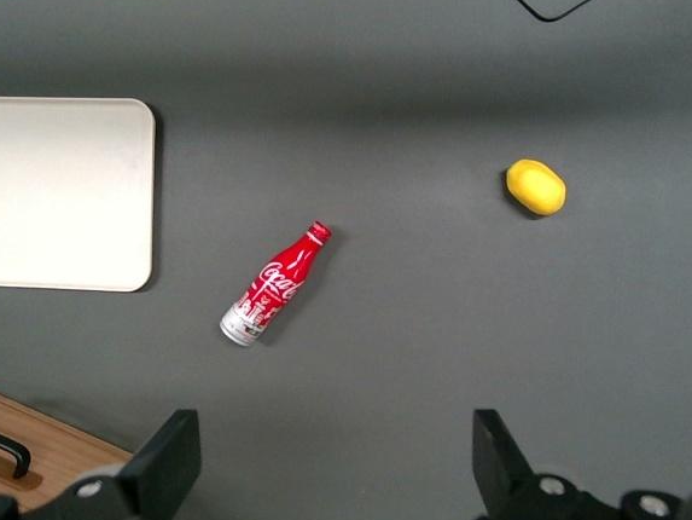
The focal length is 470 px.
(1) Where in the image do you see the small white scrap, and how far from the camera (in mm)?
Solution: Small white scrap not visible.
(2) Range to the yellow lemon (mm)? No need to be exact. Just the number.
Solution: 583
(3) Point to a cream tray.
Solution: <59, 191>
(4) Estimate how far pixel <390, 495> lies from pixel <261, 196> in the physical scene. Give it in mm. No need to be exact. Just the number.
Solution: 456
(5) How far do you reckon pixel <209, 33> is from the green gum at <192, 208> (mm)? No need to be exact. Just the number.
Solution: Not in this picture.
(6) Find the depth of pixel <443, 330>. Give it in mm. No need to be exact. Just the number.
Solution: 638
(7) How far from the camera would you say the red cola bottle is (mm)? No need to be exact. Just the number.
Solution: 610
